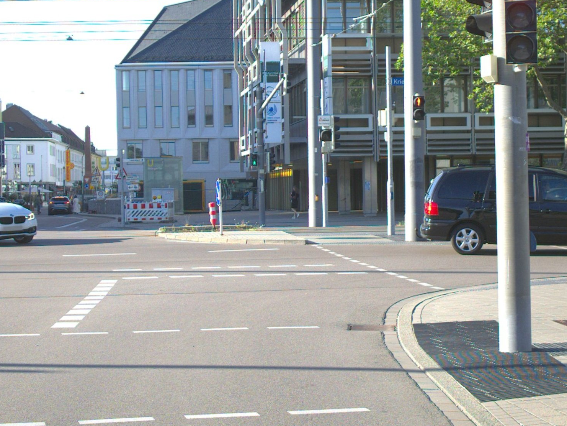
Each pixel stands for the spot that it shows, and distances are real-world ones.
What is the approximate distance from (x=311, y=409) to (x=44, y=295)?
955 centimetres

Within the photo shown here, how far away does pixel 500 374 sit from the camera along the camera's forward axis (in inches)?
410

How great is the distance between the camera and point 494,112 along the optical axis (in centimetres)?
6652

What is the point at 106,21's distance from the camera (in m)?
33.9

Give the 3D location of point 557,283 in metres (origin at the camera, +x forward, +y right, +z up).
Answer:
(19.28, 4.00, -1.03)

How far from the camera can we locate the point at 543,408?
28.8 feet

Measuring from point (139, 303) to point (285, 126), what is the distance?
166ft

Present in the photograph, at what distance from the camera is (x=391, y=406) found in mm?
9044

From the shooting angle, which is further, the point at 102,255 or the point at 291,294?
the point at 102,255

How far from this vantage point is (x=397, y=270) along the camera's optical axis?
22.0 m

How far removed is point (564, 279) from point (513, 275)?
110 cm

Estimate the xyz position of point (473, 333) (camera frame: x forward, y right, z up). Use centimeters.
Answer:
(1317, 190, -119)

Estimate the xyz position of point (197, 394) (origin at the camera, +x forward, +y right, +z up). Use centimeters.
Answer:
(948, -62, -130)

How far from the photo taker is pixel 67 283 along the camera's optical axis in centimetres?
1966

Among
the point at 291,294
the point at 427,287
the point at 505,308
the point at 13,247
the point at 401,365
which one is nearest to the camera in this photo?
the point at 401,365

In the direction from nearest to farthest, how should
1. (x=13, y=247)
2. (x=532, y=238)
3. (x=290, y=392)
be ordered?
(x=290, y=392) < (x=532, y=238) < (x=13, y=247)

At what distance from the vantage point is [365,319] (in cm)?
1445

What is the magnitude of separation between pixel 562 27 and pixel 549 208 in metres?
33.8

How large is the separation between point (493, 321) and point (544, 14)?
45.3m

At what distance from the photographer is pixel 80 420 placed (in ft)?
28.1

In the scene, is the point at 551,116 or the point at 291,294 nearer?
the point at 291,294

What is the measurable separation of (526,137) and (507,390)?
59.2 metres

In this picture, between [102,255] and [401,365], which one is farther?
[102,255]
